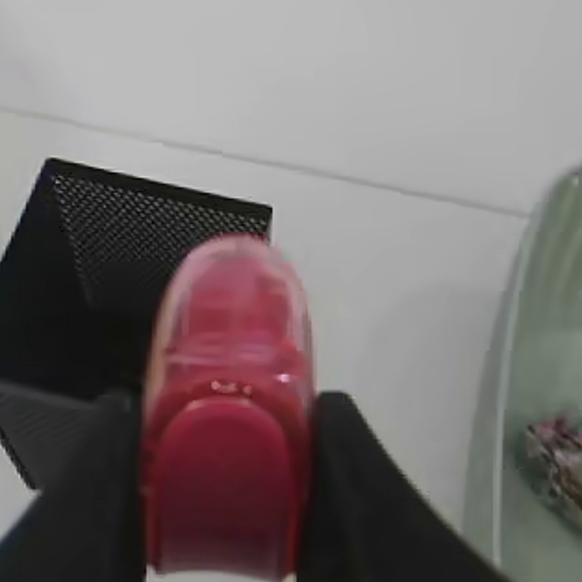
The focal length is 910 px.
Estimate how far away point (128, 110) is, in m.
0.42
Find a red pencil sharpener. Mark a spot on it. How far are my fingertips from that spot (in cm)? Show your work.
Where the fingertips would meet: at (217, 417), depth ≈ 12.1 cm
Red pencil sharpener: at (223, 401), depth ≈ 9.9 cm
Forward = object depth − fingertip depth = 9.9 − 12.1 = -2.2 cm
Right of the fingertips ≈ 0.1 cm
Down from the fingertips ≈ -0.6 cm
Straight-line distance = √(forward² + right² + down²) = √((-2.2)² + 0.1² + (-0.6)²) = 2.3 cm
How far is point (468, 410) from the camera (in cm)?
34.7
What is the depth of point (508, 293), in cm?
28.2
